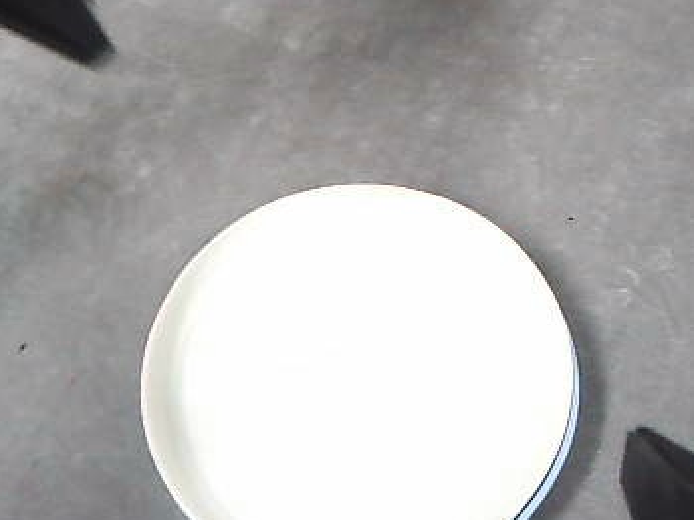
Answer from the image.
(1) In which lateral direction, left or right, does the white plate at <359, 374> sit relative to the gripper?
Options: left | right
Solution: right
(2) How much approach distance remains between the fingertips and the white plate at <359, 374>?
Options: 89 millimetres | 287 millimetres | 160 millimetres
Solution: 287 millimetres
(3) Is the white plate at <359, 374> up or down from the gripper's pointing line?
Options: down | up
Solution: down
